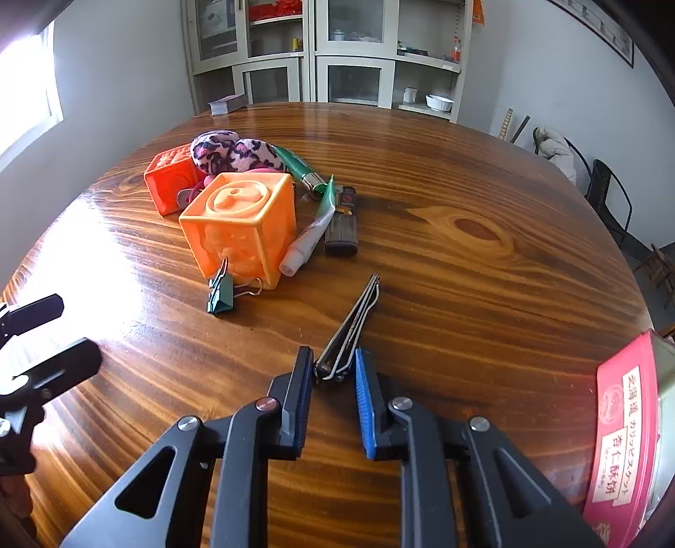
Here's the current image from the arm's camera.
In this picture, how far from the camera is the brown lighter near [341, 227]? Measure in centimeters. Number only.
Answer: 18.3
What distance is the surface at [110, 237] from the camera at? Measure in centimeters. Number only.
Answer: 20.3
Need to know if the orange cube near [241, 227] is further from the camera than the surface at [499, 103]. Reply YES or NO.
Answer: NO
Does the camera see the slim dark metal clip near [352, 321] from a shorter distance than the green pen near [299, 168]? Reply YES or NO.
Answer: YES
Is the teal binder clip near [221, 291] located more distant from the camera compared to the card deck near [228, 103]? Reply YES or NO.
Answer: NO
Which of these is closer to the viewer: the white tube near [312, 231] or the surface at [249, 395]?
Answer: surface at [249, 395]
